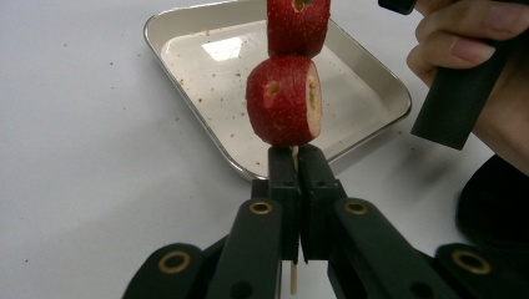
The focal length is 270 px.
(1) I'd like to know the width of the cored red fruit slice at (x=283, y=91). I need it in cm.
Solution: That'd be about 2.5 cm.
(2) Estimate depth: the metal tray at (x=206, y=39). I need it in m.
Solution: 0.204 m.
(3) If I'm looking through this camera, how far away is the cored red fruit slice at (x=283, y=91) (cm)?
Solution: It's about 7.9 cm away.
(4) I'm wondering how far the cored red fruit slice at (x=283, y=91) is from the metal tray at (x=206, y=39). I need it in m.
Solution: About 0.150 m apart.
